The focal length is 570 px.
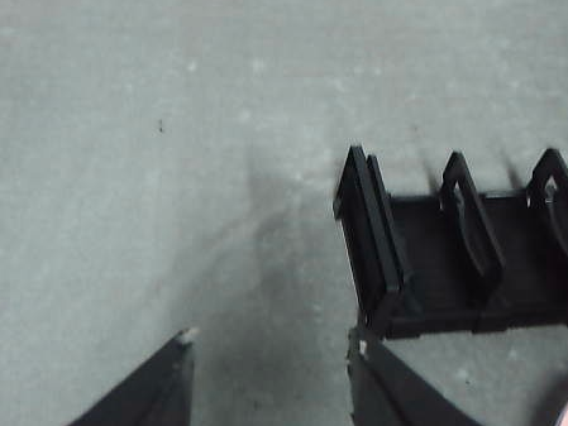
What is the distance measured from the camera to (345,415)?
1.243 feet

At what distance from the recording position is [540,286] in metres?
0.436

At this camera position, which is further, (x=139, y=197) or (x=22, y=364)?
(x=139, y=197)

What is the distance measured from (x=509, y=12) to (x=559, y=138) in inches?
7.69

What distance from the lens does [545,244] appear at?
45.7 cm

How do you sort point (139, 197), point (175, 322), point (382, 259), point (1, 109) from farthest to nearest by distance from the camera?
point (1, 109)
point (139, 197)
point (175, 322)
point (382, 259)

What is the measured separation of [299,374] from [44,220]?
0.754 feet

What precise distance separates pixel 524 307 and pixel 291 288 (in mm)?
165

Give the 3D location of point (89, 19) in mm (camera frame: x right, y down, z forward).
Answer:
(-203, -202, 595)

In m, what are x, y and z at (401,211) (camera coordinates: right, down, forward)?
(0.098, -0.001, 0.479)

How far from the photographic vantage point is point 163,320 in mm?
407

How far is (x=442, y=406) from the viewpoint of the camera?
0.290 ft

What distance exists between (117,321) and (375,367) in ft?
1.095

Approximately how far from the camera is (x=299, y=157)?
507mm

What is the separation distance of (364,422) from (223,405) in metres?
0.288

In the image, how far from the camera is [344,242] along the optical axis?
0.458 meters

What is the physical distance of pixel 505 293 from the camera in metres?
0.428

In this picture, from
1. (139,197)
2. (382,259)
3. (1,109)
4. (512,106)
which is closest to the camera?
(382,259)

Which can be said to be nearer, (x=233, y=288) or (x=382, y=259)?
(x=382, y=259)

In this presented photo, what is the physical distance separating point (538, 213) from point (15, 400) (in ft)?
1.331

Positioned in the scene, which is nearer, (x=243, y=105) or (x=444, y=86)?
(x=243, y=105)

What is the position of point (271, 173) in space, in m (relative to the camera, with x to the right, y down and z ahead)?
(-0.011, -0.034, 0.494)

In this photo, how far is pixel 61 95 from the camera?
1.731 ft
